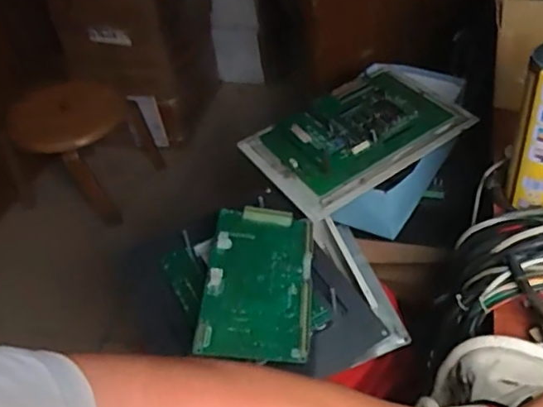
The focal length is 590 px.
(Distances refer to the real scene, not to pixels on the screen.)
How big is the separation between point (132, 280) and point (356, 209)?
11.84 inches

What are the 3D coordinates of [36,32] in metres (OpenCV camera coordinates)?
(-0.538, -0.414, 1.525)

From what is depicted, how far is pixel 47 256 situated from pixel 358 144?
104.2 cm

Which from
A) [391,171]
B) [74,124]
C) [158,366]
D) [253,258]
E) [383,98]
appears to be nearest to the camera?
[158,366]

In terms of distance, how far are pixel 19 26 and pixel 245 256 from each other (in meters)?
1.059

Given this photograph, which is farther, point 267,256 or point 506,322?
point 267,256

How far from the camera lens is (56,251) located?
5.333 feet

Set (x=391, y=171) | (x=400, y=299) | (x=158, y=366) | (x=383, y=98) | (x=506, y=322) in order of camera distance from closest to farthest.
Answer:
(x=158, y=366)
(x=506, y=322)
(x=391, y=171)
(x=383, y=98)
(x=400, y=299)

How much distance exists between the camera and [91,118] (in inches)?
56.32

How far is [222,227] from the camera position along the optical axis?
0.759m

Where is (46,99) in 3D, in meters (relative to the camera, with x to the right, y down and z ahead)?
(-0.506, -0.253, 1.518)

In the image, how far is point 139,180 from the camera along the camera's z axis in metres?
1.740

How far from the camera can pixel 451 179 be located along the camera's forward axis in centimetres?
91.0

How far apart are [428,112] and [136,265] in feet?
1.485

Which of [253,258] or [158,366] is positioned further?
[253,258]

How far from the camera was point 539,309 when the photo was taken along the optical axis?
1.724ft

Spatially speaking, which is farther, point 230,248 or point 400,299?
point 400,299

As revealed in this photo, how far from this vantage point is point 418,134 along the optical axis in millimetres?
843

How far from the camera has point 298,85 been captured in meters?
1.636

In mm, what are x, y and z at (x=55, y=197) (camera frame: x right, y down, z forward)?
(-518, -27, 1646)

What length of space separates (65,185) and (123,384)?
1.361m

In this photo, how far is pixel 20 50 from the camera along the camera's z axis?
1.553 metres

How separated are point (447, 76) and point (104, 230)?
1013mm
